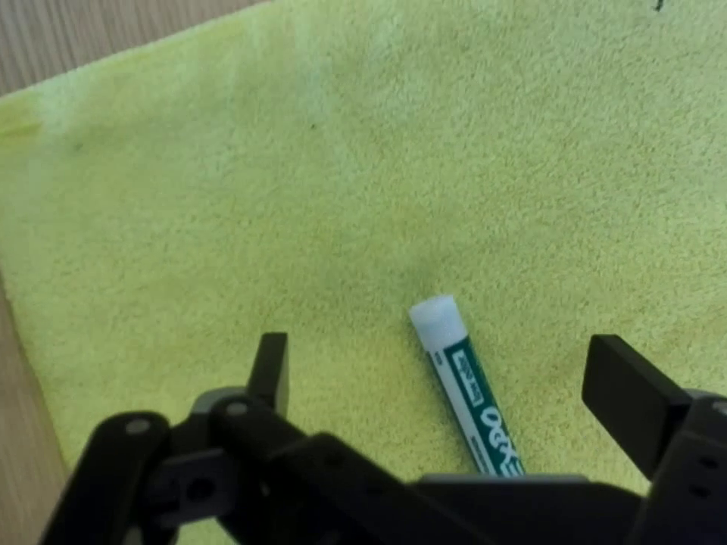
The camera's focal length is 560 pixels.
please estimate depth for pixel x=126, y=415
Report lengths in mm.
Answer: about 106 mm
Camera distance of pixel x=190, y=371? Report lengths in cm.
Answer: about 21.7 cm
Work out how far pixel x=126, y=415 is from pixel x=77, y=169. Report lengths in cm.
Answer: about 13.9 cm
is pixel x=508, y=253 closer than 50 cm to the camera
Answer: yes
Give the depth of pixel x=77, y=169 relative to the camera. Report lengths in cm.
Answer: about 20.9 cm
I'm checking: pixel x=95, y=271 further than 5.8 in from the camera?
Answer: yes
